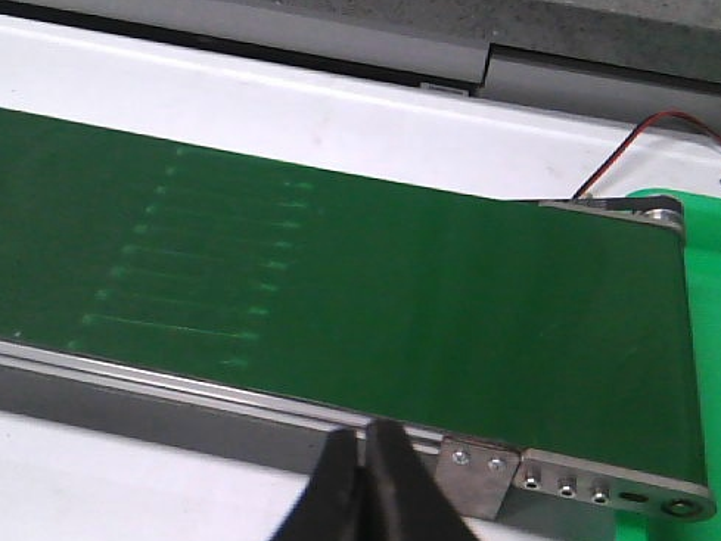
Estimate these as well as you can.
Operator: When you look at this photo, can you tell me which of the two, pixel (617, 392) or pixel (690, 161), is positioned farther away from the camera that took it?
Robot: It would be pixel (690, 161).
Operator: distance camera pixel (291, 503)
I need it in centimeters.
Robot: 35.2 centimetres or so.
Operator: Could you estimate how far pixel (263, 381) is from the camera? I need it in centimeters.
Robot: 31.8 centimetres, roughly.
